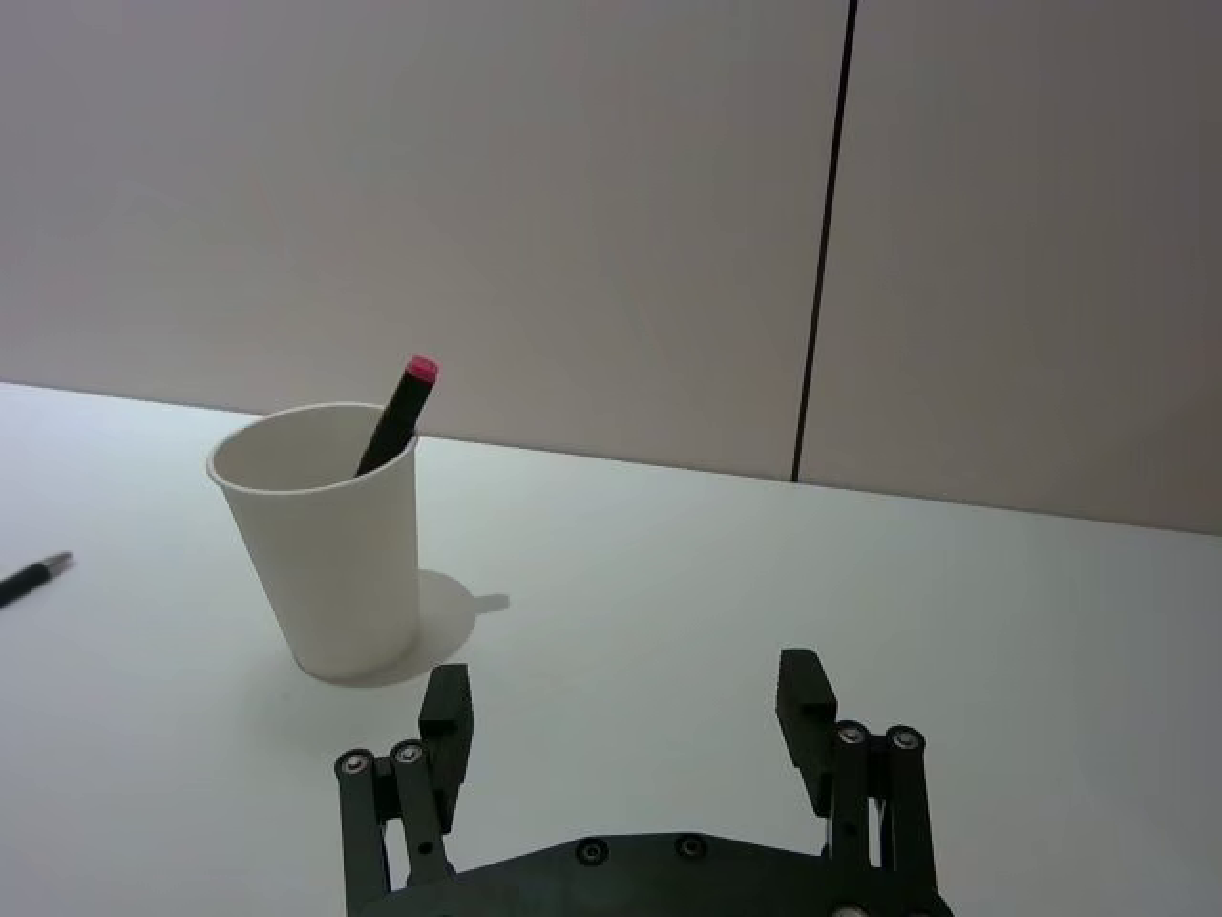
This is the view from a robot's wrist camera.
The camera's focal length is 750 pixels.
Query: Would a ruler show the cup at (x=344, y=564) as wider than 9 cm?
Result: no
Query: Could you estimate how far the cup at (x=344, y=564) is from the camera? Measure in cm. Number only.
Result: 31.4
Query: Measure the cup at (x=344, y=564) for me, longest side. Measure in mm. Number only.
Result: 128
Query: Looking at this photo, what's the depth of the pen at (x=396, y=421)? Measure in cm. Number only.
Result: 32.5
